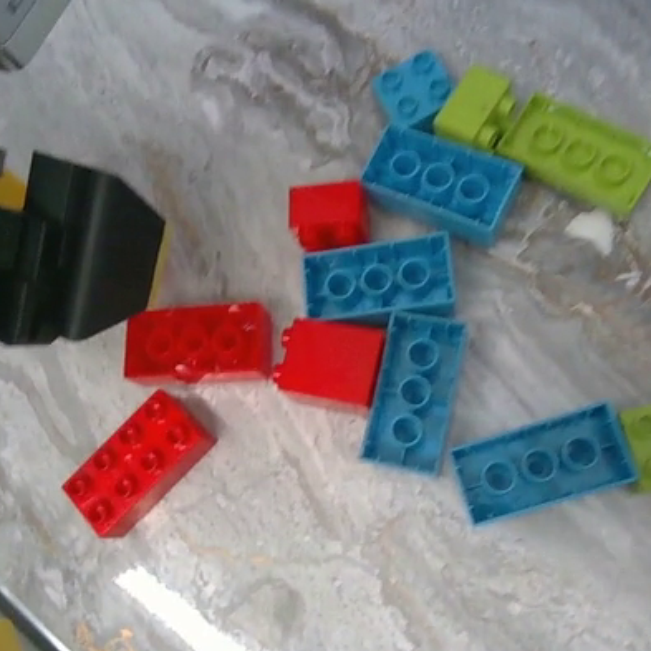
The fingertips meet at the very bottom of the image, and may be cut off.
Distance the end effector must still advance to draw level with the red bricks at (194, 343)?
20.5cm
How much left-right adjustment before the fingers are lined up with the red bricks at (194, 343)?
6.2cm to the left
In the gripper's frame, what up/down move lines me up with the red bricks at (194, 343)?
3.0cm down
